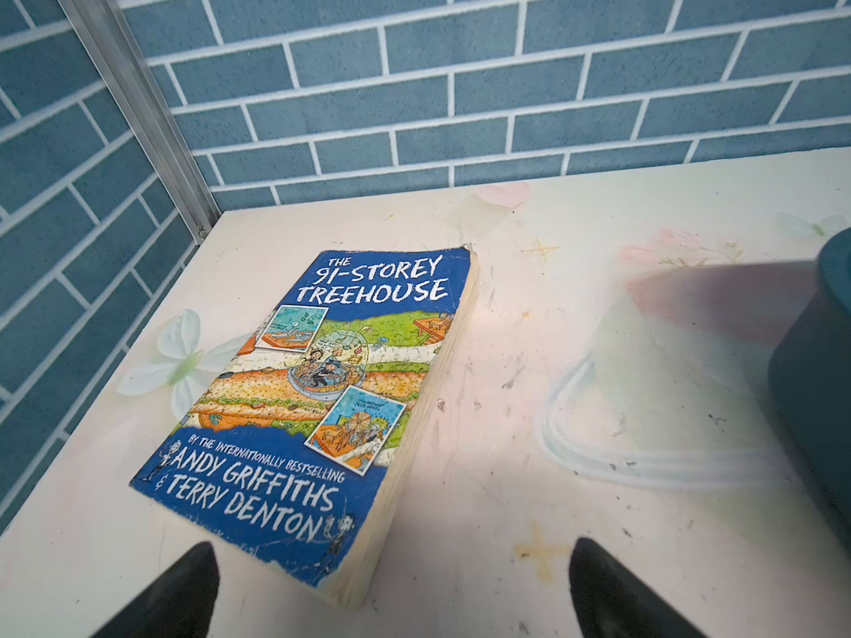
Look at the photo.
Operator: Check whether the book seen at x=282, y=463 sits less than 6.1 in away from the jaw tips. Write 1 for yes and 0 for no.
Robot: 1
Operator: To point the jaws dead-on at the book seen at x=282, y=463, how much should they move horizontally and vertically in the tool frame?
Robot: left 2.1 in and down 1.6 in
